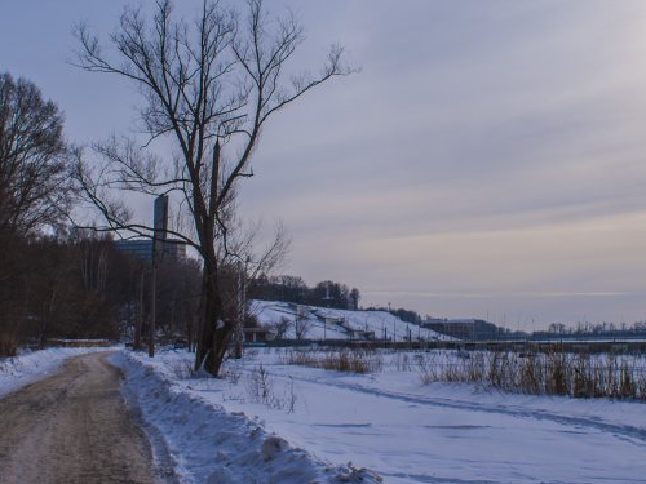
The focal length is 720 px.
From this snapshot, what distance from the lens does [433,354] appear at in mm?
40056

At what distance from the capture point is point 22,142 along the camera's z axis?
102 ft

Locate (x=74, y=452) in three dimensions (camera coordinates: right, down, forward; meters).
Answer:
(-3.28, 2.78, 9.63)

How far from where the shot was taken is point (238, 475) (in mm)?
7746

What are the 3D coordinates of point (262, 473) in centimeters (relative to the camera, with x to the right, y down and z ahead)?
(-62, 240, 750)

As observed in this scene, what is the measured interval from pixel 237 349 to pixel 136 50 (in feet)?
75.3

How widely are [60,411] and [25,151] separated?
19471mm

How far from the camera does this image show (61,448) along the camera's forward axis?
32.6 feet

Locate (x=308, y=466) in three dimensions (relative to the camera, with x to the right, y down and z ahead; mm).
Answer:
(-142, 2193, 7038)

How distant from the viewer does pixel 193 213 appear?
23591mm

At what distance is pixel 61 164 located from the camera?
1238 inches

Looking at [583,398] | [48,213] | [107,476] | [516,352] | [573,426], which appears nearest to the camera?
[107,476]

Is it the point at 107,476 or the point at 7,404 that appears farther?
the point at 7,404

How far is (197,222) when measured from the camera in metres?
23.6

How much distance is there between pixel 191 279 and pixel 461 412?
6873 cm

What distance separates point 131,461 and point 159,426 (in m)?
3.44

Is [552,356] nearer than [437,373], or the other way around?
[552,356]

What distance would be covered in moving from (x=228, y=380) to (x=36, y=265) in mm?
11468

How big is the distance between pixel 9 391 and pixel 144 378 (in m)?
4.40

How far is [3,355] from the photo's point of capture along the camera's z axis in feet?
113

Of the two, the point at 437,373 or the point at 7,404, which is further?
the point at 437,373

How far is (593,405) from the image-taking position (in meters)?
14.2

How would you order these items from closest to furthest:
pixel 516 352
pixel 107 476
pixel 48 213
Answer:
1. pixel 107 476
2. pixel 516 352
3. pixel 48 213
